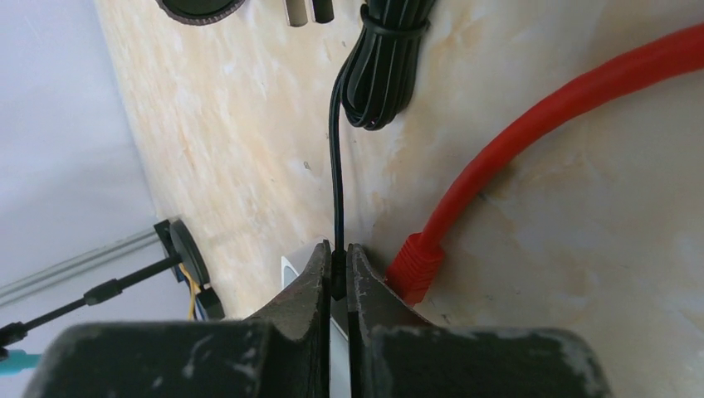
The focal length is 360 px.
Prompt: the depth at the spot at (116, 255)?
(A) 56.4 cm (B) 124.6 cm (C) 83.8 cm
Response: C

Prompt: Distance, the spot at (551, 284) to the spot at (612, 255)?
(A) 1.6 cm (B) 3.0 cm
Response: A

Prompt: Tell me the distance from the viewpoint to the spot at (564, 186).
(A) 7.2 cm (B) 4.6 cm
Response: A

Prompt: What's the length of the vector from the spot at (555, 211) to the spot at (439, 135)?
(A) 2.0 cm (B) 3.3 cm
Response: B

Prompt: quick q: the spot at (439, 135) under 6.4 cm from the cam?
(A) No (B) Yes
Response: A

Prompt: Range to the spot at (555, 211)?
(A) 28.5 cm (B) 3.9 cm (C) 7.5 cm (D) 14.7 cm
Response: C

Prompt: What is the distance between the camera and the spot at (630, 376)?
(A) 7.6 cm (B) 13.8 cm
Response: A

